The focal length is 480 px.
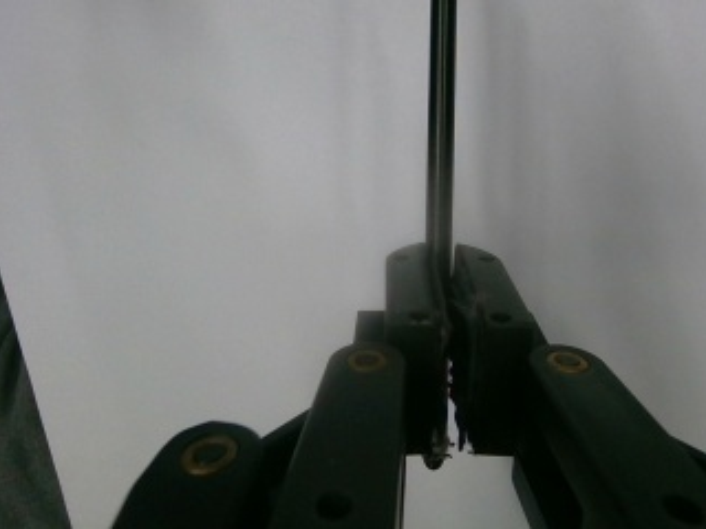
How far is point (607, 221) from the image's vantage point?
0.502 ft

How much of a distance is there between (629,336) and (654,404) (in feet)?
0.08

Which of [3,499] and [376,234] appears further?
[3,499]

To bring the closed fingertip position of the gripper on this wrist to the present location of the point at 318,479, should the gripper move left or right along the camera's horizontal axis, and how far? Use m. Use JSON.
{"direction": "left", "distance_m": 0.022}

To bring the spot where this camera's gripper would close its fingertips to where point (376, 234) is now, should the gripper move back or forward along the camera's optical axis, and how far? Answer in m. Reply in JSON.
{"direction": "forward", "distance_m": 0.054}

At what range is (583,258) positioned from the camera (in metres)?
0.15

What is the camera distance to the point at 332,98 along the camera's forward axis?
0.17m

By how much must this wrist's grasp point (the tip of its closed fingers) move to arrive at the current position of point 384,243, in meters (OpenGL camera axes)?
(-0.007, 0.014, -0.053)

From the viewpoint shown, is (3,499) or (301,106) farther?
(3,499)

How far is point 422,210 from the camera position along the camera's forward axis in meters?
0.16

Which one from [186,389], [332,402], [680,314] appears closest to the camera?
[332,402]

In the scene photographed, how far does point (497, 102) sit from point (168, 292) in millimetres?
133

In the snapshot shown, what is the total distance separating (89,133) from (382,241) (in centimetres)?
11.5

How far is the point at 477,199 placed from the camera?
160 mm

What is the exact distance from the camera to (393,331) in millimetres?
76

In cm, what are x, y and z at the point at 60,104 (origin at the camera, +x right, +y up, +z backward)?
(-10.7, 5.9, -18.5)

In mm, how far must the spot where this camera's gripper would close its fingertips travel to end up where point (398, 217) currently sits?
57

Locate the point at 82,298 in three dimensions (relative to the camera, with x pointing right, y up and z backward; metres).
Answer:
(-0.097, -0.012, -0.180)

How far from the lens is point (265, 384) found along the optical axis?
0.553 feet

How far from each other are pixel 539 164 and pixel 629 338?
65 mm

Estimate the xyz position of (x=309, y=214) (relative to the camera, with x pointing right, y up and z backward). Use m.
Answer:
(-0.015, 0.017, -0.169)

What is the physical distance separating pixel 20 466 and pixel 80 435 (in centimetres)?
8.6

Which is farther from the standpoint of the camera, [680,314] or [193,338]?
[193,338]

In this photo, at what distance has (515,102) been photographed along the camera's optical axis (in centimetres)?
16.0

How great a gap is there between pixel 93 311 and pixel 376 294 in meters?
0.10

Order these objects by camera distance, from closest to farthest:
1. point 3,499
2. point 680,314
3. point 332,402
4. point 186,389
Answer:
point 332,402
point 680,314
point 186,389
point 3,499

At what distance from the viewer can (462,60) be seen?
0.16m
